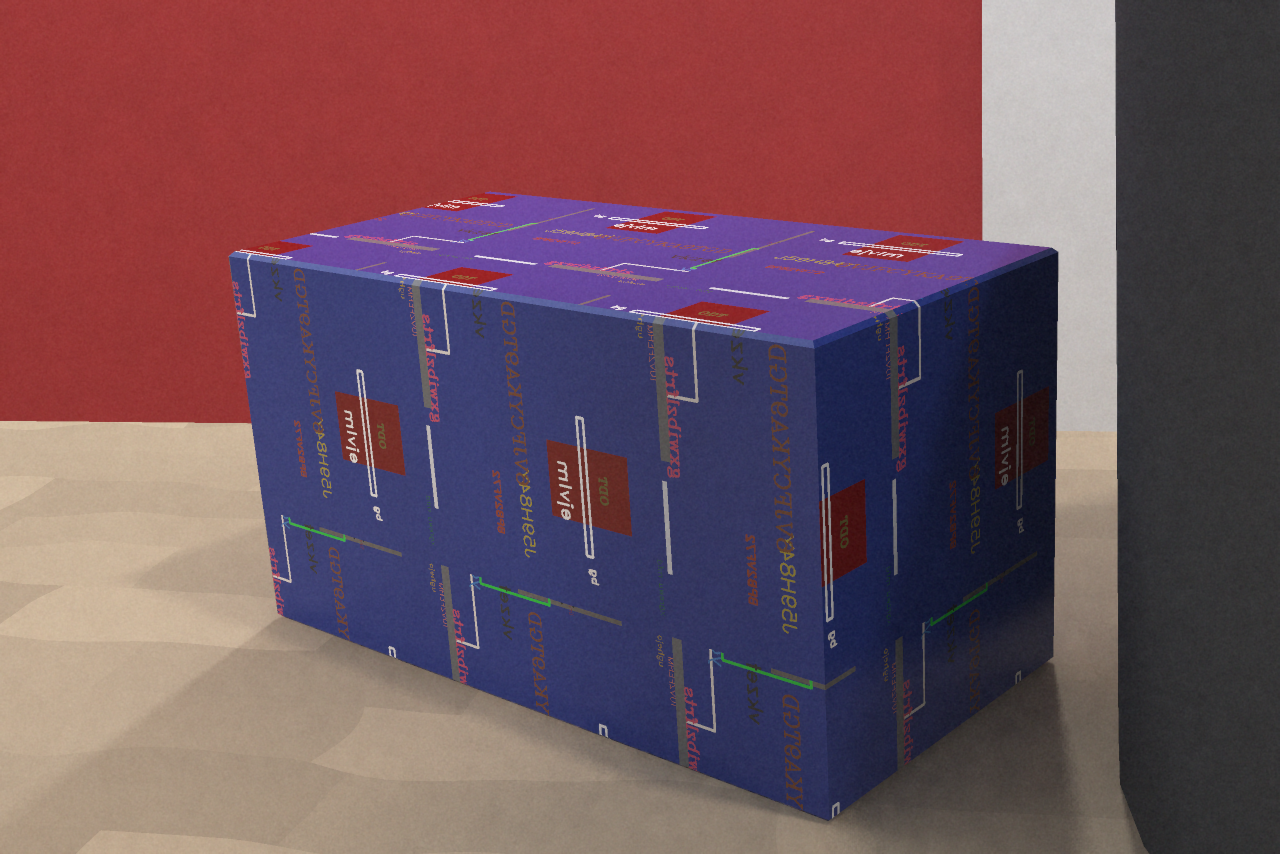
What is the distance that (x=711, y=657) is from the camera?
0.25 m

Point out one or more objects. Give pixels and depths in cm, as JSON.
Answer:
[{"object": "box", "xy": [668, 471], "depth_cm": 24.7}]

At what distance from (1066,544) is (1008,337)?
0.297 ft

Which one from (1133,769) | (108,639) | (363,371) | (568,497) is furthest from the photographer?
(108,639)

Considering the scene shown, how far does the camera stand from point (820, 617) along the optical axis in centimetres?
23.5

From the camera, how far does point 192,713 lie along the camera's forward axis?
0.954 feet

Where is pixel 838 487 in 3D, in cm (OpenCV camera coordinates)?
(2.7, 0.8, 23.2)

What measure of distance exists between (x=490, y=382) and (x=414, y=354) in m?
0.02

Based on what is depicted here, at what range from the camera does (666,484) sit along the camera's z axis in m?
0.25

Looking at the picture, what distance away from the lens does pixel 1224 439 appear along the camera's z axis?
0.635 ft

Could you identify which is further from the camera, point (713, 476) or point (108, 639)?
point (108, 639)

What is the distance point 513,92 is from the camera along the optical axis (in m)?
2.60

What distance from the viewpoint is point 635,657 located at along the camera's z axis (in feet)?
0.86

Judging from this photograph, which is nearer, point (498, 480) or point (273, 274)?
point (498, 480)

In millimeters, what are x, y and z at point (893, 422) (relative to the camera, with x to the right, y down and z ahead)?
(36, -1, 240)

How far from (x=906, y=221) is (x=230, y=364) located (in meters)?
1.11

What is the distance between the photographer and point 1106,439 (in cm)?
39.7

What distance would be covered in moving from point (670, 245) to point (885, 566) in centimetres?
7.3
